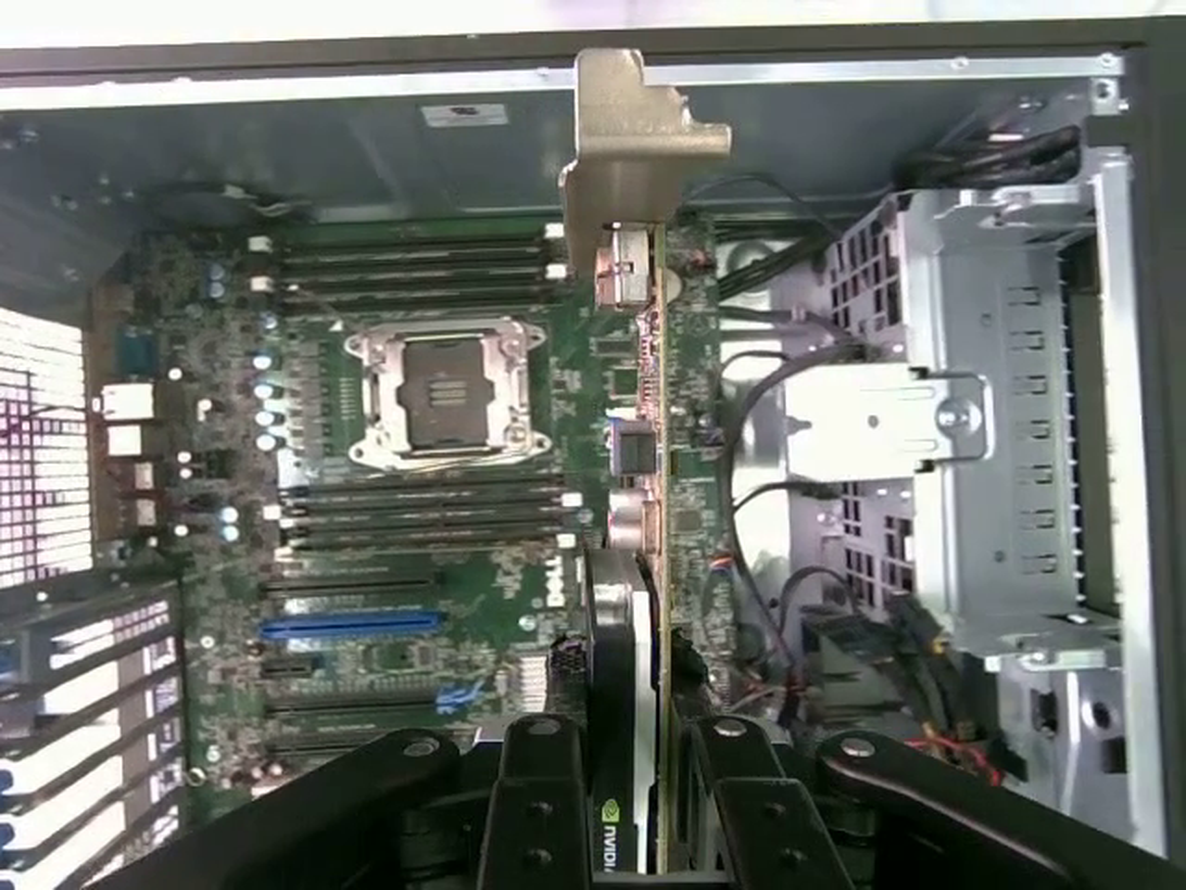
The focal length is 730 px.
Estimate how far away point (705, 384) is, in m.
0.384
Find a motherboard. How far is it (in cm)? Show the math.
Position in the image: (393, 445)
Opposite edges: (134, 528), (715, 497)
Apparent span = √((715 - 134)² + (528 - 497)²) = 582 px
Physical span ≈ 29.4 cm
Depth = focal length × physical span / apparent span = 730 × 29.4 / 582 = 36.9 cm
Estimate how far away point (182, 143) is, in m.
0.273
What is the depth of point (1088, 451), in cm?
30.4
